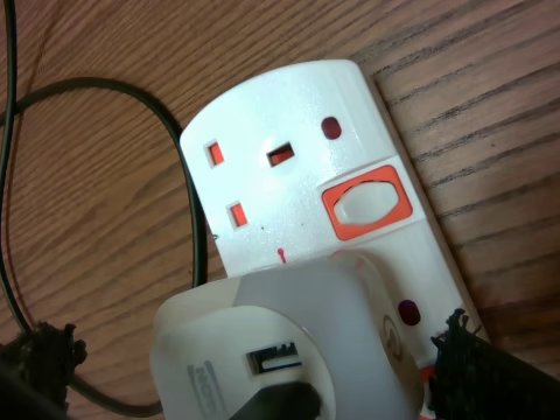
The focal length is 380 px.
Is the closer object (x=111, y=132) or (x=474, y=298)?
(x=474, y=298)

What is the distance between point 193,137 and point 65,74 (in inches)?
4.78

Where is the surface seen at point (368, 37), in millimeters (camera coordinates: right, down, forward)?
(29, -57, 127)

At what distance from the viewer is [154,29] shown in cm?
16.9

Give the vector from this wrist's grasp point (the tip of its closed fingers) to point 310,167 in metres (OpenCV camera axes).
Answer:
(0.015, -0.047, 0.017)

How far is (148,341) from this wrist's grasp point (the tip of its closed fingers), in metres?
0.113

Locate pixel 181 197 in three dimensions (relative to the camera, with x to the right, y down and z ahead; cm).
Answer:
(-4.5, -0.6, 16.9)

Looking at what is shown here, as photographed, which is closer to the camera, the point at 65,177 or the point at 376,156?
the point at 376,156

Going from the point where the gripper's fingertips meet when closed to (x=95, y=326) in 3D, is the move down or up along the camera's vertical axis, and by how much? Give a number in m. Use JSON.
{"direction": "down", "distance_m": 0.030}

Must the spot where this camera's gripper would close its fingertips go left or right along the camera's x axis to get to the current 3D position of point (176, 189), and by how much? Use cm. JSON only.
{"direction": "left", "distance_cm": 4.1}

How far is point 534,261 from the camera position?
0.111 meters

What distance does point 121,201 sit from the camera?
0.613 ft

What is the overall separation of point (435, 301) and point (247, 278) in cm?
5.1

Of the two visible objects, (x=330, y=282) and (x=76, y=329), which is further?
(x=76, y=329)

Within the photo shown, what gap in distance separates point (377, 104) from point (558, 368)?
3.54 inches

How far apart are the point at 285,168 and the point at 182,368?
0.062m

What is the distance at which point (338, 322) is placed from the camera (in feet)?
0.261

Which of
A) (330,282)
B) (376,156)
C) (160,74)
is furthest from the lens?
(160,74)

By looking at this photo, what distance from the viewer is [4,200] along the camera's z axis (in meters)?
0.238

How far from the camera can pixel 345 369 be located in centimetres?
7.7

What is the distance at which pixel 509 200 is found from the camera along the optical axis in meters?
0.113

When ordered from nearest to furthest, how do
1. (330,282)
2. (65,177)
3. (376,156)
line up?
(330,282) → (376,156) → (65,177)

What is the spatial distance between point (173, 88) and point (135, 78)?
0.081ft

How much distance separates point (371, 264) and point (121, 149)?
142 mm

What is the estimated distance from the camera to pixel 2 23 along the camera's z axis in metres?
0.225

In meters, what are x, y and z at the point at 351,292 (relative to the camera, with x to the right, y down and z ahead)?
(0.015, 0.018, 0.083)

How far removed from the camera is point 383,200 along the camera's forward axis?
0.350 ft
